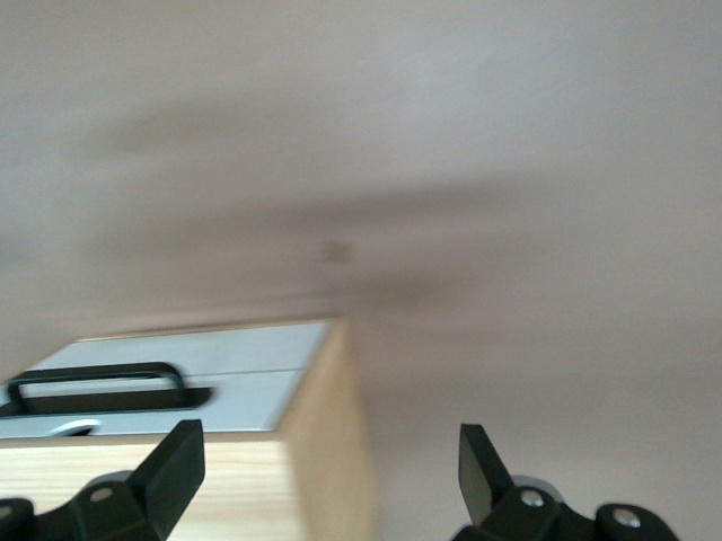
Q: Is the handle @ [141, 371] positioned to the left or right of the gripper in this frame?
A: left
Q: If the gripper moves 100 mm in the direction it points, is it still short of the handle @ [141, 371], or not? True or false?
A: true
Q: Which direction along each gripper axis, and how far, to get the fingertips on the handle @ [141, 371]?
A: 165 mm to the left / 40 mm down / 180 mm forward
